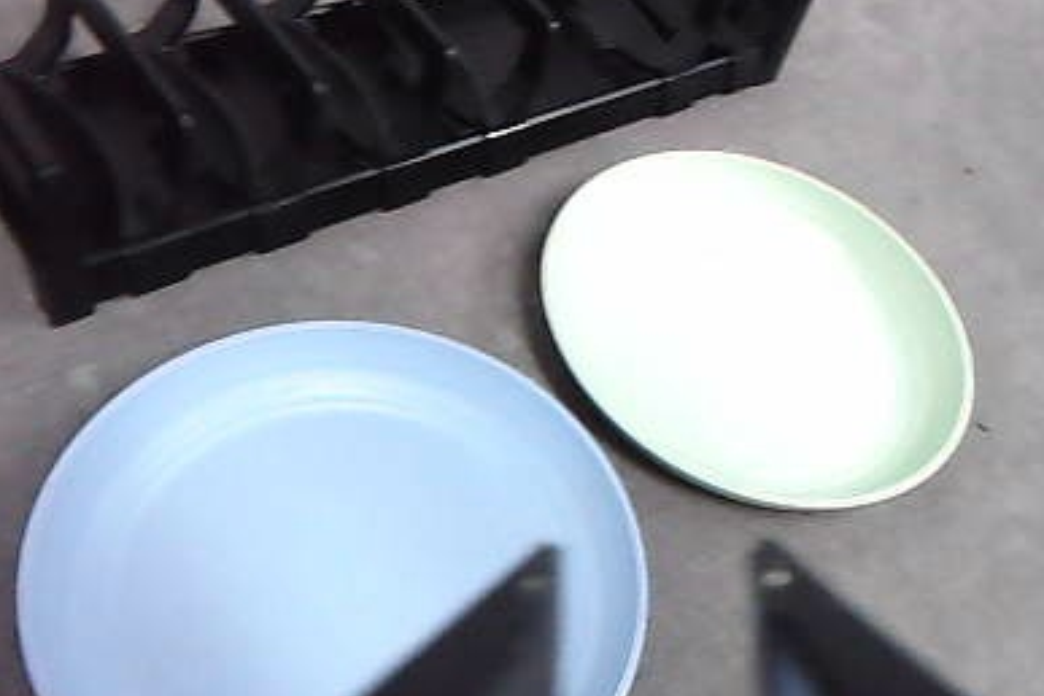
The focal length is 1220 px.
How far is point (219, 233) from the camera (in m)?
0.480
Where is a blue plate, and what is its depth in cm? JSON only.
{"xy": [303, 495], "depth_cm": 43.6}
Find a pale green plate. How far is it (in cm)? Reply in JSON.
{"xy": [740, 314], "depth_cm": 56.2}
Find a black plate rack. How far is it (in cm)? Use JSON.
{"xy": [155, 157], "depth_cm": 48.9}
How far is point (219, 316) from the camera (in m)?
0.477
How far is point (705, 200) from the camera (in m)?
0.593
